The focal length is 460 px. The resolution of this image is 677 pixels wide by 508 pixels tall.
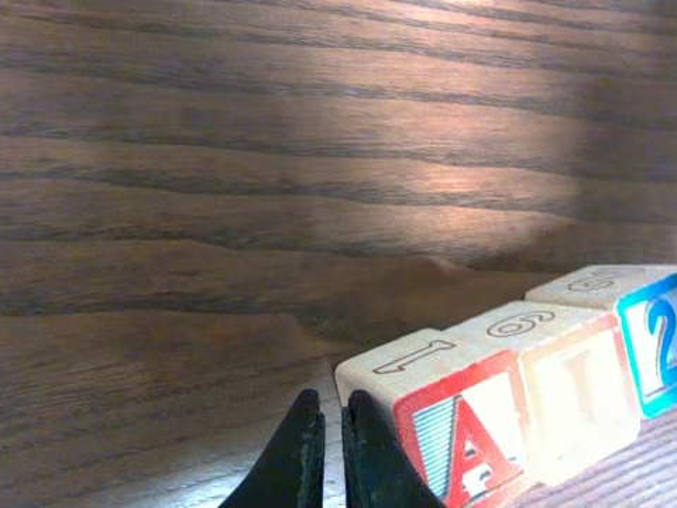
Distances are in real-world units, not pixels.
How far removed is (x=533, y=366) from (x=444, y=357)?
0.018 m

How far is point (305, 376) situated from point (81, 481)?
0.166 ft

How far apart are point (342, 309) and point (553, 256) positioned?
0.069 metres

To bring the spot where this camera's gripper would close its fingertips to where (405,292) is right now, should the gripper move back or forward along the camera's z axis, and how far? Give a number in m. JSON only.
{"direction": "forward", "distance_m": 0.024}

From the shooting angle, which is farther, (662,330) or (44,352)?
(662,330)

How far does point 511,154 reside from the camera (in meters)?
0.132

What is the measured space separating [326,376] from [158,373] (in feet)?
0.125

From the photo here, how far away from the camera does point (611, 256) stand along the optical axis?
146mm

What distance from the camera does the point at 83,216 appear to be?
0.302 feet

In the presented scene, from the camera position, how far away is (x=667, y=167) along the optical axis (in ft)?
0.516

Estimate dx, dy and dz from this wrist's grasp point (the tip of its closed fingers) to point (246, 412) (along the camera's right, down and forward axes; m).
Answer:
(-0.018, 0.002, 0.008)

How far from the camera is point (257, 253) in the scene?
0.344 ft

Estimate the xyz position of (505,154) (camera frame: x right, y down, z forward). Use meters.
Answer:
(0.048, -0.028, 0.132)

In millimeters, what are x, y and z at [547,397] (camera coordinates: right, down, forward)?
(44, 30, 96)

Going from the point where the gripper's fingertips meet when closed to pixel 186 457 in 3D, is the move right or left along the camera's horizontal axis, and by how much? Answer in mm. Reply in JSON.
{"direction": "left", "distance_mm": 30}

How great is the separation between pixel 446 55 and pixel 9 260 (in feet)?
0.377

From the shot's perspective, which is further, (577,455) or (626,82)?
(626,82)

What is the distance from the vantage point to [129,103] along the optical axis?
0.095 m

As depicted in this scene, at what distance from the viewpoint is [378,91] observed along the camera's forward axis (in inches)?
4.61

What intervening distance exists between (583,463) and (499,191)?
0.233ft

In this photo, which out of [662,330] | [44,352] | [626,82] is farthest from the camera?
[626,82]

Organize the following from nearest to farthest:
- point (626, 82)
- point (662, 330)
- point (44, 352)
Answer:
point (44, 352), point (662, 330), point (626, 82)

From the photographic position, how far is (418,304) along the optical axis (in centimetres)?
12.0

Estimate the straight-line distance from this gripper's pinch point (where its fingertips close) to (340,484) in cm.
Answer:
3.1

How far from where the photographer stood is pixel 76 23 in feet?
0.303

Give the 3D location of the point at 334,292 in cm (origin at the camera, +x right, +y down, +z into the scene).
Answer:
(-0.1, 0.9, 11.2)

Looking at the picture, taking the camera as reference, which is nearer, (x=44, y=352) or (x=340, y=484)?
(x=44, y=352)
